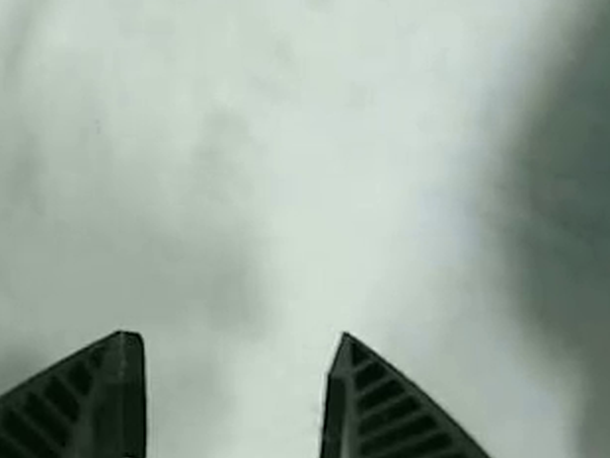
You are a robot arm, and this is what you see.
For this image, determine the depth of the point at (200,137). I'd say 14.0 cm.
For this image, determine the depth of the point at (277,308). I'd say 14.2 cm.
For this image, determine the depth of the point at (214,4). I'd say 14.1 cm.
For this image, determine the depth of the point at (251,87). I'd say 14.3 cm.
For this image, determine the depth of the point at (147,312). I'd say 13.6 cm.
